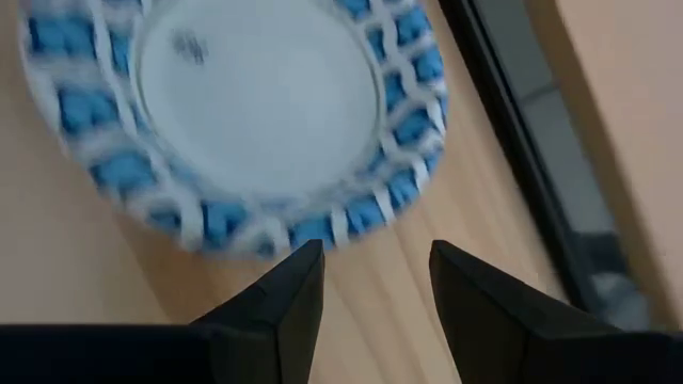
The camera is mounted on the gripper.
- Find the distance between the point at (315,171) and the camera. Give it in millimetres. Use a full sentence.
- The estimated depth of the point at (315,171) from the camera is 197 millimetres.
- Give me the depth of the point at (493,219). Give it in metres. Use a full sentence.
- The distance from the camera to the point at (493,219) is 0.282 metres.
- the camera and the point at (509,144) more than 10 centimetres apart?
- yes
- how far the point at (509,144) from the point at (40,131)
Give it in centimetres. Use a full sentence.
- The distance separating the point at (509,144) and the point at (40,131) is roughly 31.6 centimetres.
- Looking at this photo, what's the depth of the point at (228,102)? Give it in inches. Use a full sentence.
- From where the picture was taken, the point at (228,102) is about 7.5 inches away.
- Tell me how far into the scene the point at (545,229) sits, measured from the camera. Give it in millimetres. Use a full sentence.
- The z-distance from the camera to the point at (545,229) is 300 millimetres.
